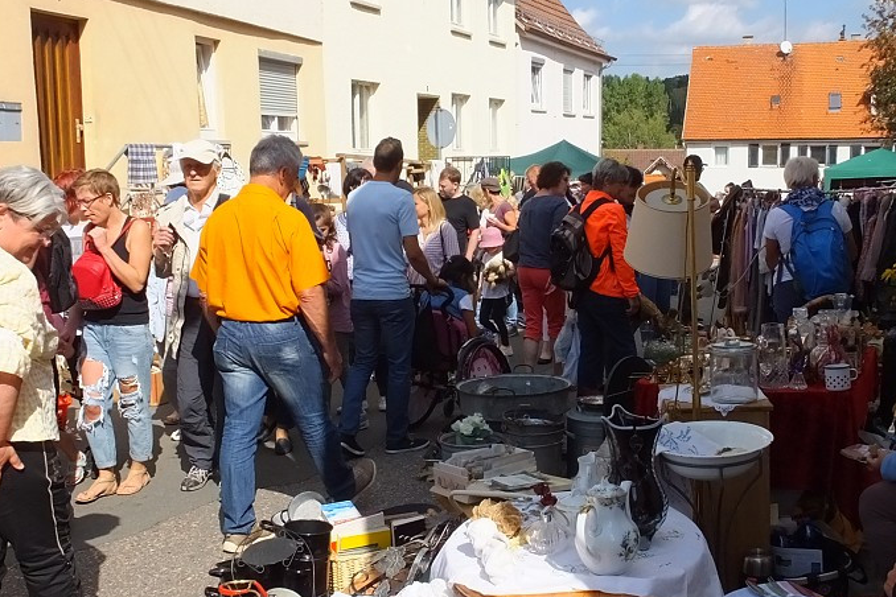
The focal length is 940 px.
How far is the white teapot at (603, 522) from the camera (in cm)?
279.7
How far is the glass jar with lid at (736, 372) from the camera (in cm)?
504.3
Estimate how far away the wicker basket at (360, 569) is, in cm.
366.4
